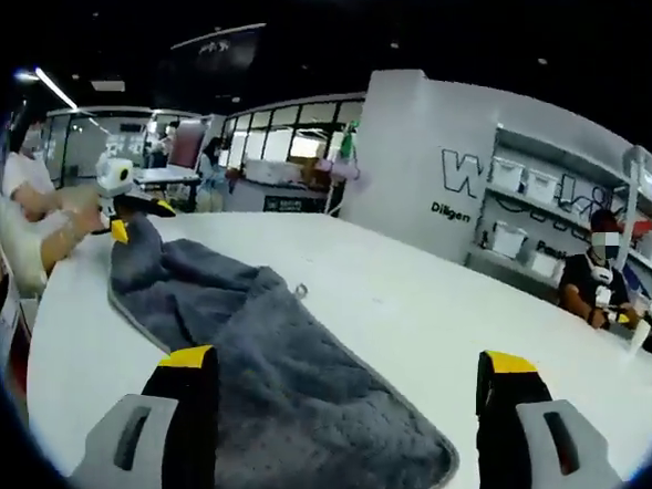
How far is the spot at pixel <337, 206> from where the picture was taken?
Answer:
10.1 feet.
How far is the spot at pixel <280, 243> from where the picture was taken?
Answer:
2.1 feet.
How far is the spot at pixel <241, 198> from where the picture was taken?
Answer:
8.5 feet.
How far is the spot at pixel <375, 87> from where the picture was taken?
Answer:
8.3 feet.
